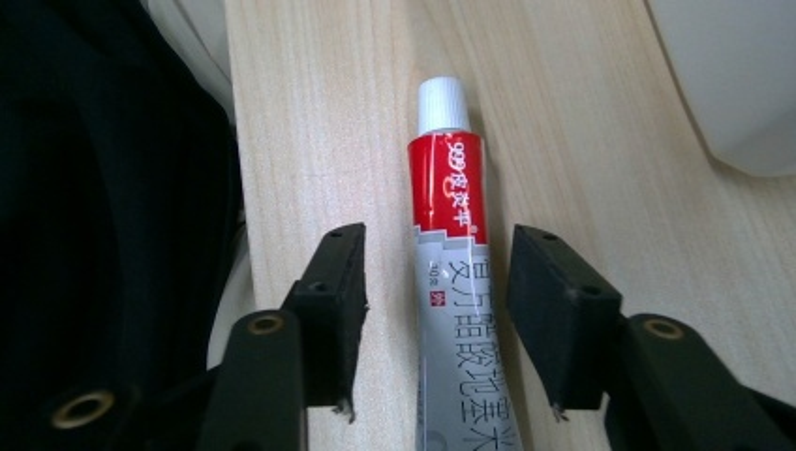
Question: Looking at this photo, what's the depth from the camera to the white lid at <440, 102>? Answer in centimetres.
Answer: 11.4 centimetres

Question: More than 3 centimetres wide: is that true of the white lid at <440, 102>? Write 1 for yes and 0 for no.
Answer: 0

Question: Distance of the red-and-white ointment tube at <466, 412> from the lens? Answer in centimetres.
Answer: 9.9 centimetres

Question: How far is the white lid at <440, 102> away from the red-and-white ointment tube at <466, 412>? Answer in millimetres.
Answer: 81 millimetres

